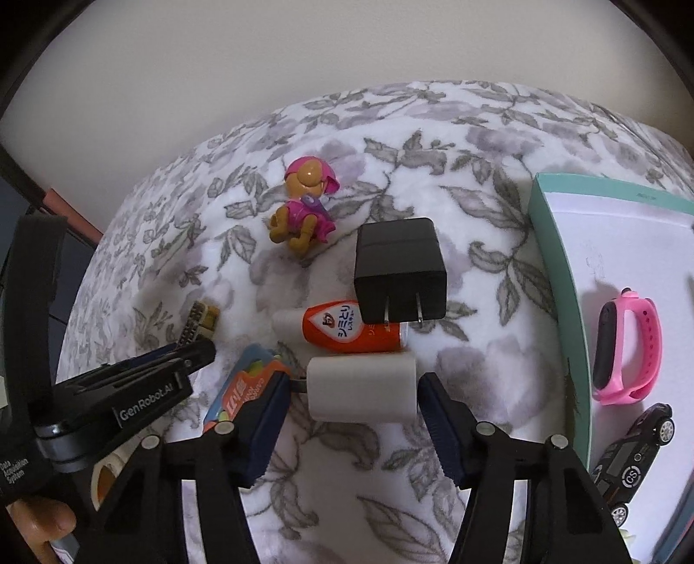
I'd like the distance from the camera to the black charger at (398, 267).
4.1 inches
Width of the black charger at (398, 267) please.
1.4 inches
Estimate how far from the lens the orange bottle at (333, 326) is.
5.2 inches
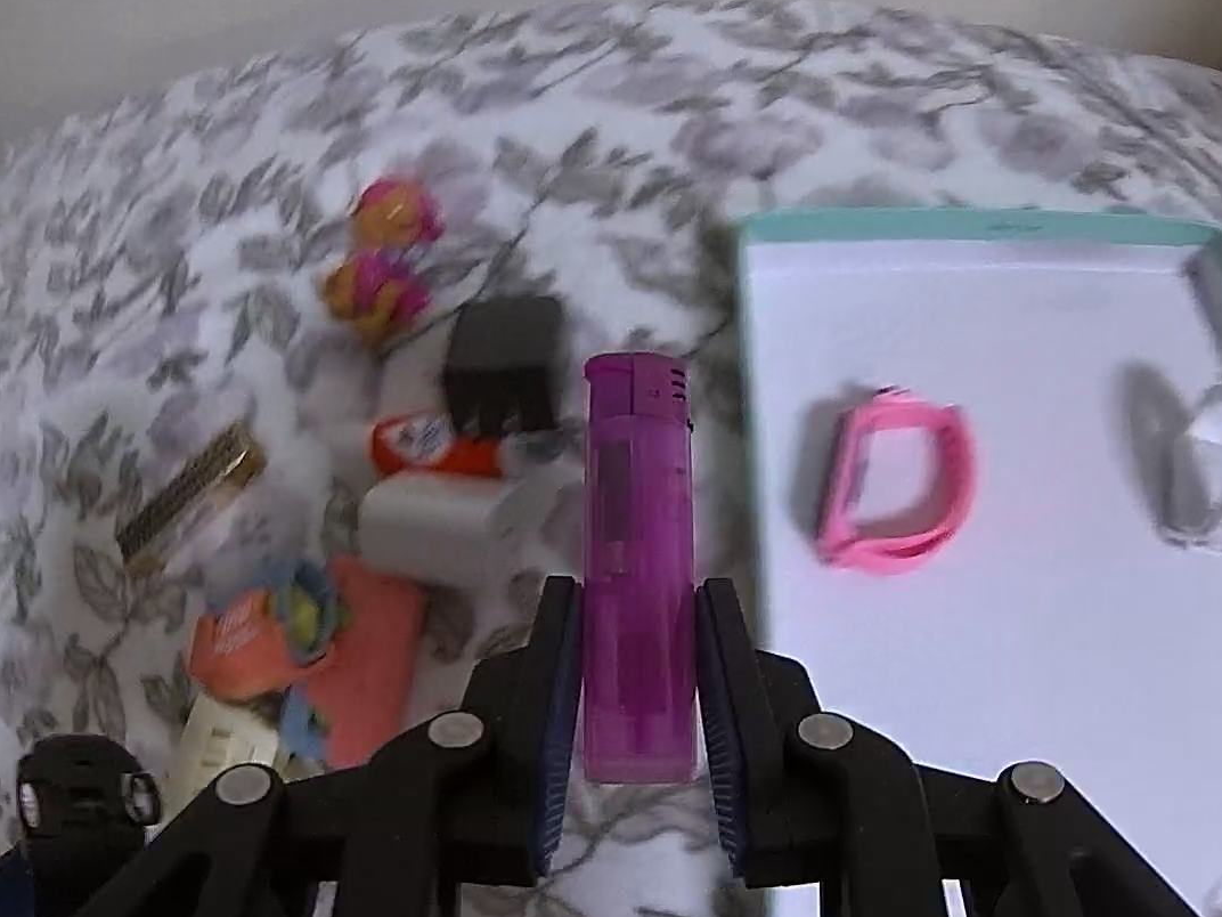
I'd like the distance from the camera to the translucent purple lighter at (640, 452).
4.9 inches
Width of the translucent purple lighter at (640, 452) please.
0.7 inches
